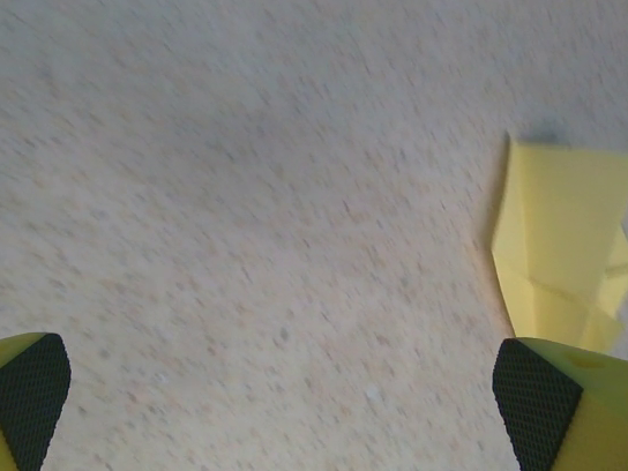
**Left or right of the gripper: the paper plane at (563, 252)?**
The answer is right.

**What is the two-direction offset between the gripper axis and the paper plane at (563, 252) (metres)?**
It's 0.189 metres right and 0.098 metres down in the gripper's frame.

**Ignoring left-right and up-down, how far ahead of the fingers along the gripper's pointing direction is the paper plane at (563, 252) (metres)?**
0.184 metres forward.

